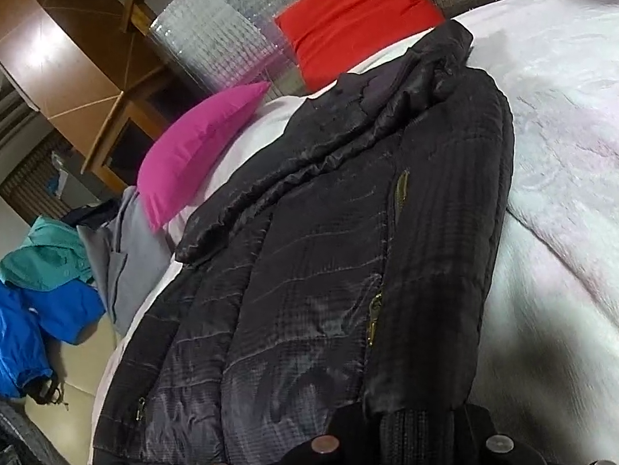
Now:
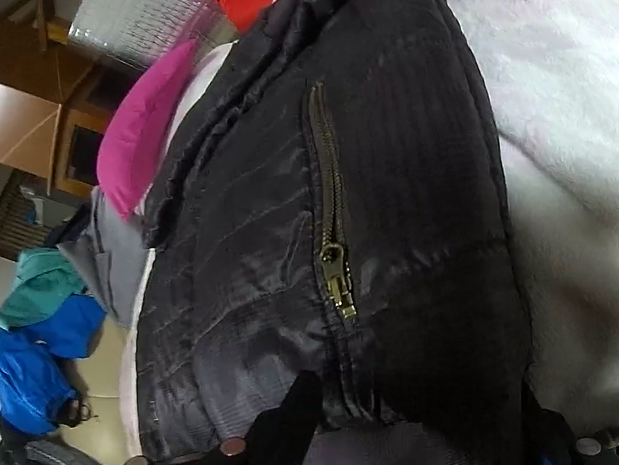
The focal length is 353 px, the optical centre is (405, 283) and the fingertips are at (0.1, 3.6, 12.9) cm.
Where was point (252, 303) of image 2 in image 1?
[307, 340]
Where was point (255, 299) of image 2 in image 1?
[311, 338]
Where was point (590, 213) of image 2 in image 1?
out of view
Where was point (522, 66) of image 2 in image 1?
[594, 216]
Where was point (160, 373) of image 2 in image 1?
[172, 381]
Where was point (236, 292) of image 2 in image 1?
[293, 327]
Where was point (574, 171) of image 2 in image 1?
out of view
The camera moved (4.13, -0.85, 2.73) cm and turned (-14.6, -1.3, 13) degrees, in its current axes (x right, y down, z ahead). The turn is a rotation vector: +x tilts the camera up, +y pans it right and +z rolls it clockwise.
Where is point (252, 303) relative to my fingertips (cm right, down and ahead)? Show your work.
In image 1: (307, 340)
Lens distortion: too large to triangulate
Depth ≈ 17.2 cm
Right of the camera ≈ -8.0 cm
Down from the camera ≈ 1.1 cm
Offset = (right, down, depth) - fingertips = (-8.0, 1.1, 17.2) - (0.1, 3.6, 12.9) = (-8.1, -2.5, 4.3) cm
Is that point where the fingertips would close? no
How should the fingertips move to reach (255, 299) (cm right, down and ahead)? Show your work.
In image 1: (311, 338)
Lens distortion: too large to triangulate
Depth ≈ 17.2 cm
Right of the camera ≈ -7.8 cm
Down from the camera ≈ 0.9 cm
Offset = (right, down, depth) - fingertips = (-7.8, 0.9, 17.2) - (0.1, 3.6, 12.9) = (-7.9, -2.7, 4.3) cm
Is that point where the fingertips would close? no
